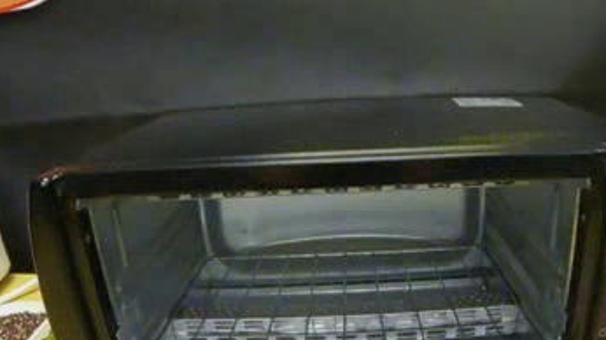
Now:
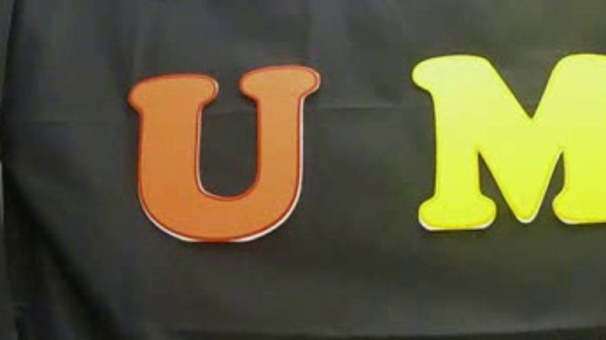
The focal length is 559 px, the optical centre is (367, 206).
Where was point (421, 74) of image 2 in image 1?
out of view
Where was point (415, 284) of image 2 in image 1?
[244, 43]
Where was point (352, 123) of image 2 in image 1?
out of view
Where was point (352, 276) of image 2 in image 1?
[156, 43]
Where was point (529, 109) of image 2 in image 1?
out of view
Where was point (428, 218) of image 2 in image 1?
out of view
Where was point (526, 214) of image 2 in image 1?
out of view
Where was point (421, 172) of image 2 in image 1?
out of view
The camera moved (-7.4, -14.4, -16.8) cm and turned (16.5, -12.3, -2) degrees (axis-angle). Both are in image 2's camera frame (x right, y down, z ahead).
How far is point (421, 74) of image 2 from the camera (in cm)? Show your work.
In image 1: out of view, so can't triangulate
Depth ≈ 80.1 cm
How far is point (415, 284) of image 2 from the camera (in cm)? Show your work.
In image 1: (244, 43)
Lens distortion: too large to triangulate
Depth ≈ 76.7 cm
